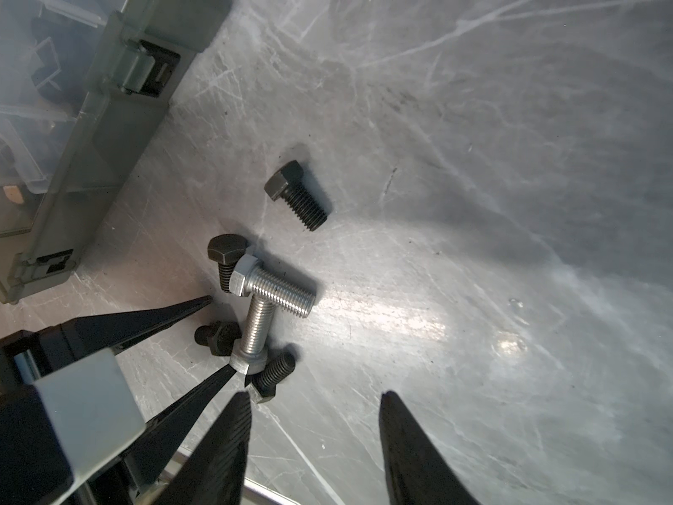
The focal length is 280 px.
distance camera point x=356, y=324
(Unit: centimeters) Round it. Answer in JSON.
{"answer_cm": 17}
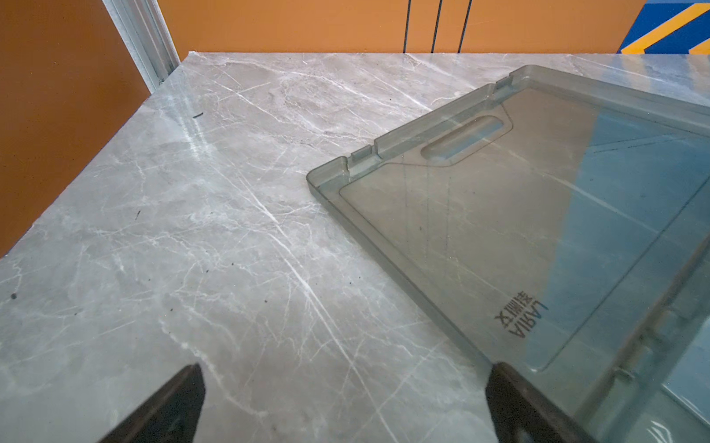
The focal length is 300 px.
distance camera point x=476, y=50
(Unit: centimeters) Round it. Answer in JSON.
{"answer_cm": 40}
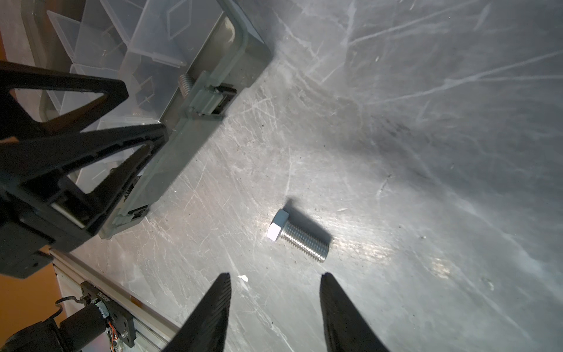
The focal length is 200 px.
distance camera point x=318, y=236
(Unit: centimeters) Round it. Answer in JSON.
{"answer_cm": 17}
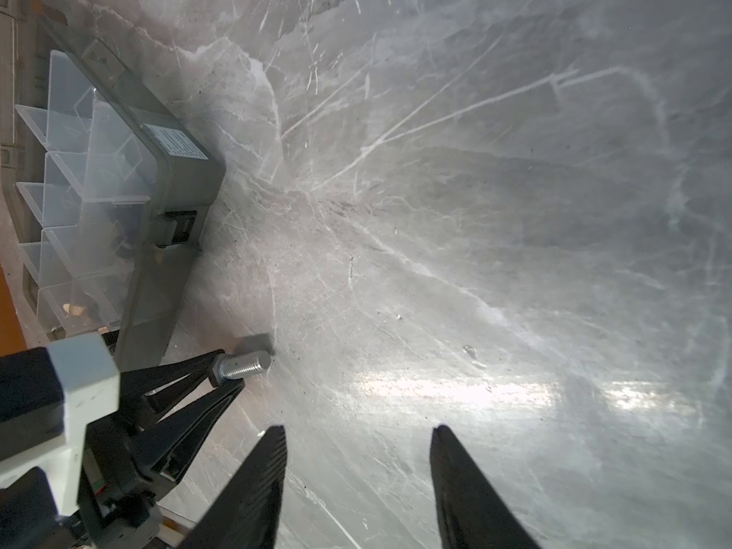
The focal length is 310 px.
distance camera point x=641, y=132
(Unit: centimeters) Round it. Answer in JSON.
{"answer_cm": 12}
